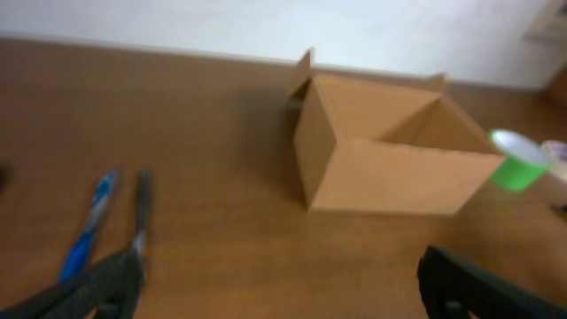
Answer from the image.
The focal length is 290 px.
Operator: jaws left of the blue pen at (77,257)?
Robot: no
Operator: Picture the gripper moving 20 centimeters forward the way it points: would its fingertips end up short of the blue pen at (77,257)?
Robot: no
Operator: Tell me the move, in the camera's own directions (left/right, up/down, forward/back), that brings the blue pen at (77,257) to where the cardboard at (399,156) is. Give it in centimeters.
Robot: 27.4 right, then 8.0 up, then 5.8 forward
